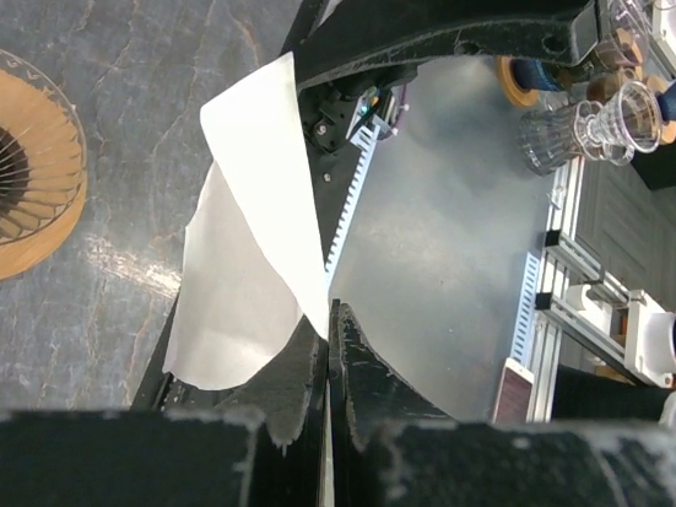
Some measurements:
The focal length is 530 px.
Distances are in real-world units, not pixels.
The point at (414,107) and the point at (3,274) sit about 22.2 in from each other.
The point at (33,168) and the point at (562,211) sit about 33.4 in from each other.
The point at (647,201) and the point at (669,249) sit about 14.6 in from each other.
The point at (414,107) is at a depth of 28.3 in.
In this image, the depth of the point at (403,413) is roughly 3.0 in.
